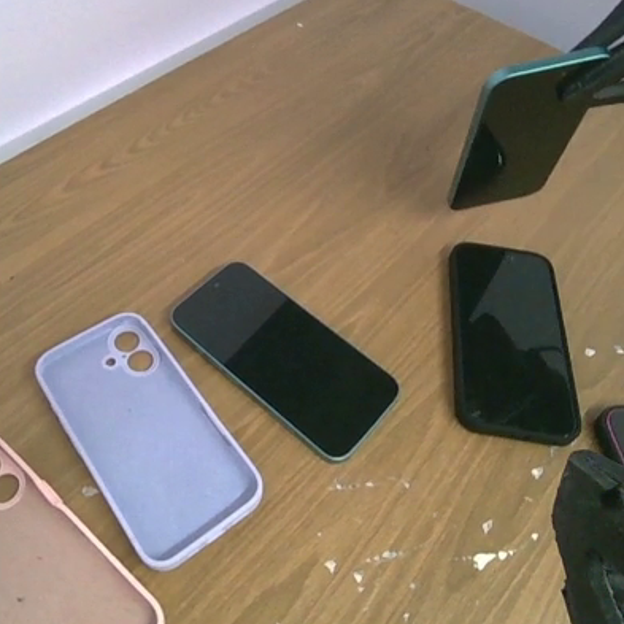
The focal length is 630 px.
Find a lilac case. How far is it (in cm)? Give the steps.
Position in the image: (177, 478)
Edge pixels: (92, 472), (201, 399)
Size in pixels = √((201 − 92)² + (472 − 399)²) = 131 px
Physical size ≈ 7.5 cm
Distance from the camera = focal length × physical size ÷ size in pixels = 630 × 7.5 ÷ 131 = 36.1 cm
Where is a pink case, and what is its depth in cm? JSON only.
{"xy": [45, 581], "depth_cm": 31.3}
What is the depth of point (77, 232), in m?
0.462
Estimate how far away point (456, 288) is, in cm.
44.2
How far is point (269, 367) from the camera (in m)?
0.393
